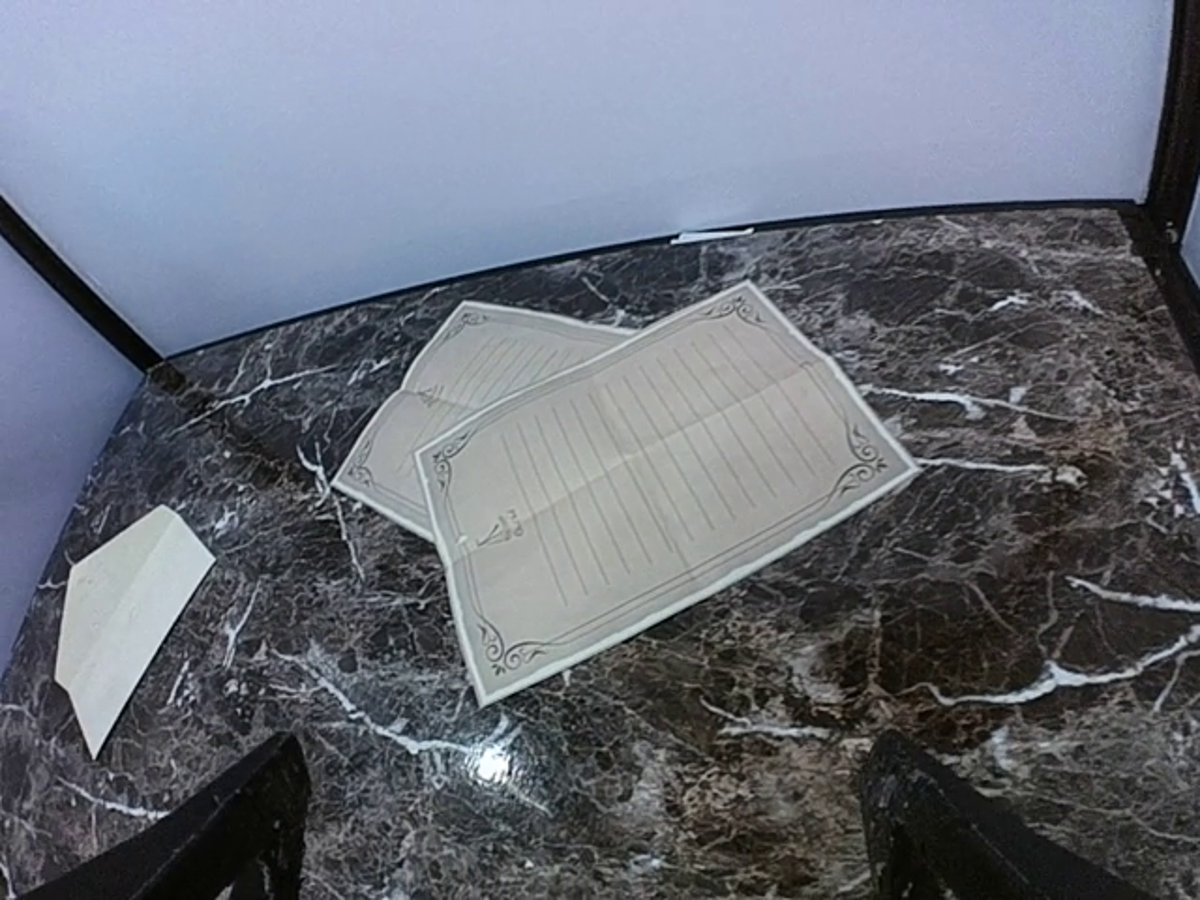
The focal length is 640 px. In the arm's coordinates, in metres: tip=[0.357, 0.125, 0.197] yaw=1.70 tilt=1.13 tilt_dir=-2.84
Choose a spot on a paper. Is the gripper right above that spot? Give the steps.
Paper: at (619, 492)
Going straight down, the gripper lands at: (740, 829)
Gap right in the picture ≈ -0.048 m
Gap up in the picture ≈ 0.182 m
Picture right, in the arm's axes = (cos(yaw), sin(yaw)) = (cos(1.70), sin(1.70)) = (-0.129, 0.992)
Picture up, in the arm's axes = (-sin(yaw), cos(yaw)) = (-0.992, -0.129)
Move = gap right · picture right + gap up · picture up = -0.048 · (-0.129, 0.992) + 0.182 · (-0.992, -0.129) = (-0.174, -0.071) m
Target = tip + move = (0.357, 0.125) + (-0.174, -0.071) = (0.183, 0.054) m
Distance to move = √((-0.174)² + (-0.071)²) = 0.188 m
Lined up (within 0.02 m)? 0.188 ≥ 0.02, so no
